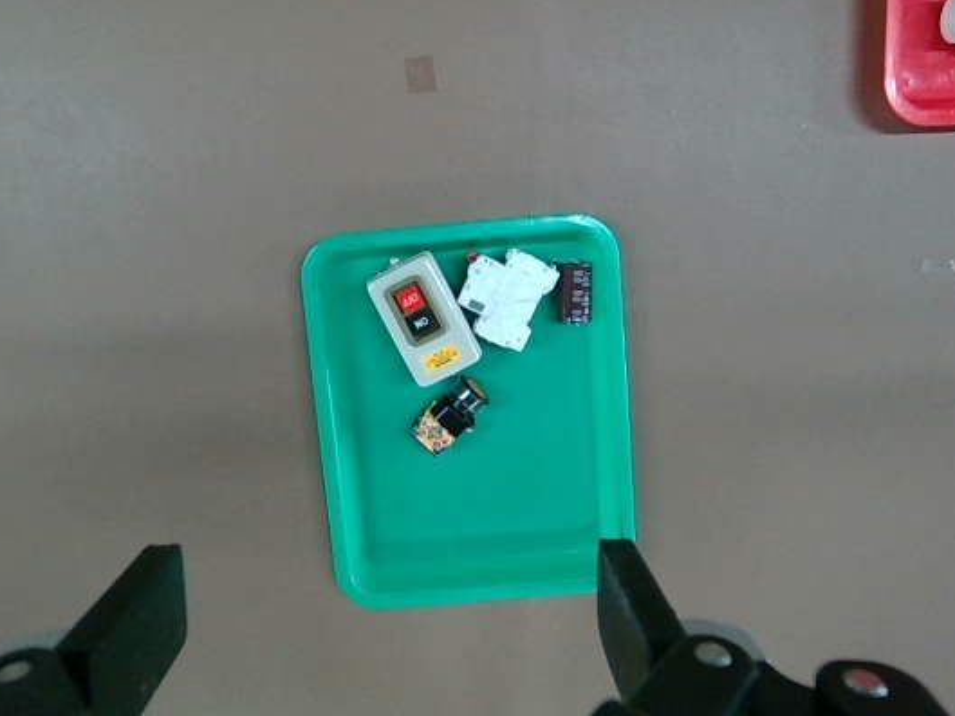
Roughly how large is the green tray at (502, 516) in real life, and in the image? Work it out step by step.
Physical span ≈ 33.1 cm
Edge pixels: (457, 225), (487, 599)
Span in the image = √((487 − 457)² + (599 − 225)²) = 375 px
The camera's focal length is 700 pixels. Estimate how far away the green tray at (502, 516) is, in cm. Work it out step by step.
Distance from the camera = focal length × physical span / span in the image = 700 × 33.1 / 375 = 61.8 cm
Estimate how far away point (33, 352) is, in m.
0.620
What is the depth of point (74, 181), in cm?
60.1
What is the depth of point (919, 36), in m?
0.585
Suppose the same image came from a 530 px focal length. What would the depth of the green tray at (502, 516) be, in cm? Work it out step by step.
Distance from the camera = focal length × physical span / span in the image = 530 × 33.1 / 375 = 46.8 cm
